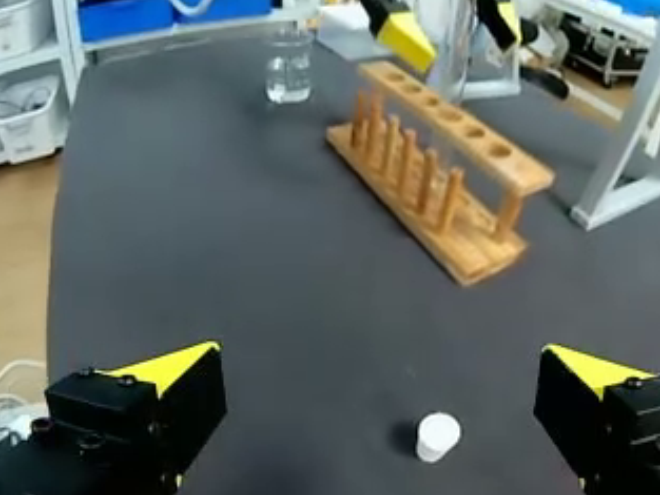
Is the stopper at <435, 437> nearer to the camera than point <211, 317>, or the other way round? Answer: That would be the stopper at <435, 437>.
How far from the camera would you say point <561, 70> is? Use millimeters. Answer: About 2920 millimeters.
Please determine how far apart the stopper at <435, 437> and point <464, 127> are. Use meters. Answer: Somewhere around 0.237 meters.
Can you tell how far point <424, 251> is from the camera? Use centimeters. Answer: I'd say 35.1 centimeters.
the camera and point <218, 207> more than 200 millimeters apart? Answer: yes
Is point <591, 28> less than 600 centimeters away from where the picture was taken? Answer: yes
